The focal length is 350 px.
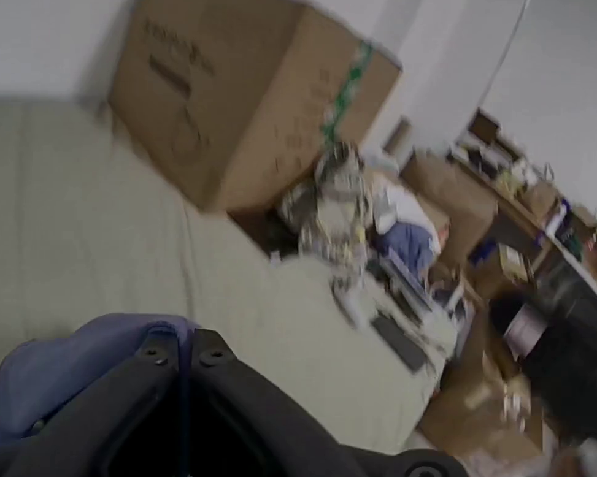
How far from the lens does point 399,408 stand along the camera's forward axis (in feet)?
1.994

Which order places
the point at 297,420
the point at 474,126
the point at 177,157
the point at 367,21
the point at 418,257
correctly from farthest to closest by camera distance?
the point at 474,126 → the point at 367,21 → the point at 418,257 → the point at 177,157 → the point at 297,420

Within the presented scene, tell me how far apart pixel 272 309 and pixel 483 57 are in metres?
2.717

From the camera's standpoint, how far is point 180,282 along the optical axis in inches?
21.64

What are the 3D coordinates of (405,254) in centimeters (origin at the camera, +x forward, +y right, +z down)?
(105.1, 32.6, 5.3)

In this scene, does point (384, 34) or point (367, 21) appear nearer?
point (367, 21)

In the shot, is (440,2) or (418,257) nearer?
(418,257)

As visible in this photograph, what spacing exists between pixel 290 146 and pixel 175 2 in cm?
46.8

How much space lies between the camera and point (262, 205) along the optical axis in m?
0.873

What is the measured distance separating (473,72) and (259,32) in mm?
2497

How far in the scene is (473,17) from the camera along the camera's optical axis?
2.186 m

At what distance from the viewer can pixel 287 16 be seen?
0.533m

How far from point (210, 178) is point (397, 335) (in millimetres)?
543

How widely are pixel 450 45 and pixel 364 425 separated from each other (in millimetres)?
2745

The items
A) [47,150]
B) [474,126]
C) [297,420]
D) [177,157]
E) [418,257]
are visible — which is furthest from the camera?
[474,126]

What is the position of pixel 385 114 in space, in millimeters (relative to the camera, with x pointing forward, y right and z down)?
(2408, 667, -853)

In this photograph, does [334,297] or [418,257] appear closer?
[334,297]

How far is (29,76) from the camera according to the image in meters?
0.675

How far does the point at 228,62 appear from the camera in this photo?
0.626 metres

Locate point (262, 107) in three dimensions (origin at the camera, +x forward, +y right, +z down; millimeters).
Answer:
(612, -59, -241)

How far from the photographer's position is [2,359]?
0.283 m

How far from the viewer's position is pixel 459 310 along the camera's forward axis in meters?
1.402
